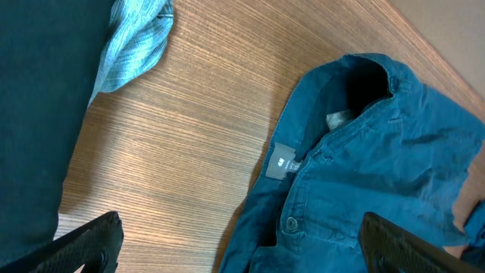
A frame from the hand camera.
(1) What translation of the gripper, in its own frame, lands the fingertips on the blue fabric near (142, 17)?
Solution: The hand-frame displacement from the fingertips to the blue fabric near (142, 17) is 2.8 inches left, 2.8 inches up and 4.9 inches forward.
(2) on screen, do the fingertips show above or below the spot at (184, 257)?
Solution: The fingertips appear above the spot at (184, 257) in the image.
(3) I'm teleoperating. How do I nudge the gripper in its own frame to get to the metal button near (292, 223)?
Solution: The TCP reaches the metal button near (292, 223) after a tool-frame translation of 2.3 inches right, 6.0 inches down and 5.9 inches forward.
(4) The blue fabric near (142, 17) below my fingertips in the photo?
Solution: No.
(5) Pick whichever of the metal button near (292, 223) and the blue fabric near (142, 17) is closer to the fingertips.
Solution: Measured against the metal button near (292, 223) and the blue fabric near (142, 17), the gripper tips sit closer to the blue fabric.
